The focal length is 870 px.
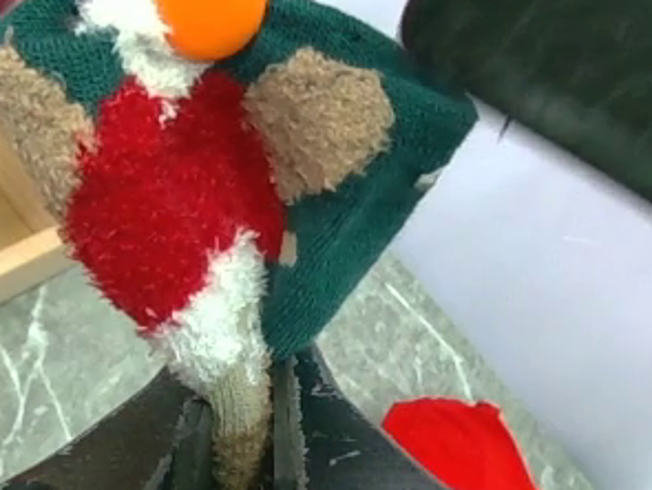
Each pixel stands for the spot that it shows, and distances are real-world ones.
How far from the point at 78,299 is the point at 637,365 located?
0.500 metres

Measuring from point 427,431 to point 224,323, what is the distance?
0.591 metres

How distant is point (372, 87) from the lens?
101 millimetres

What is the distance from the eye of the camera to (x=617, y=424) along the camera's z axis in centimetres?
82.9

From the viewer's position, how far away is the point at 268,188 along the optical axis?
10.8 centimetres

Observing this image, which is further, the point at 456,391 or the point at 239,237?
the point at 456,391

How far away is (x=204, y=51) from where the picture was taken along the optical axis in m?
0.100

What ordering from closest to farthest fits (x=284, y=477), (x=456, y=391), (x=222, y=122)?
(x=284, y=477) → (x=222, y=122) → (x=456, y=391)

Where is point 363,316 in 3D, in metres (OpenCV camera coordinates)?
(0.033, 0.064, 0.781)

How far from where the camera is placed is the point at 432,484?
81 millimetres

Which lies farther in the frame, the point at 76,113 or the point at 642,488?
the point at 642,488

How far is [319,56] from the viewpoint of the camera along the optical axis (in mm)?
103

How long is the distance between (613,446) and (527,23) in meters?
0.837

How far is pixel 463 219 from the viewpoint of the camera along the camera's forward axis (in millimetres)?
833

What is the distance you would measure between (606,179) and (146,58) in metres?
0.052

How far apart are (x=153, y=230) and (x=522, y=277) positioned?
2.469 ft

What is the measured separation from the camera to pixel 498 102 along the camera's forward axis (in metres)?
0.078

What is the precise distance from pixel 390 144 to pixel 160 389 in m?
0.042

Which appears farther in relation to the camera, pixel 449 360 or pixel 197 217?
pixel 449 360

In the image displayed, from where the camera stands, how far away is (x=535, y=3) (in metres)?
0.073

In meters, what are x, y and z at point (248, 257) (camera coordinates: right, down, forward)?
(-0.009, 0.001, 0.105)

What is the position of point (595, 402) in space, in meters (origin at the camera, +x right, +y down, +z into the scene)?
(0.255, 0.150, 0.832)

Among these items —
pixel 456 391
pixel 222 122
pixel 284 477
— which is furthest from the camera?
pixel 456 391
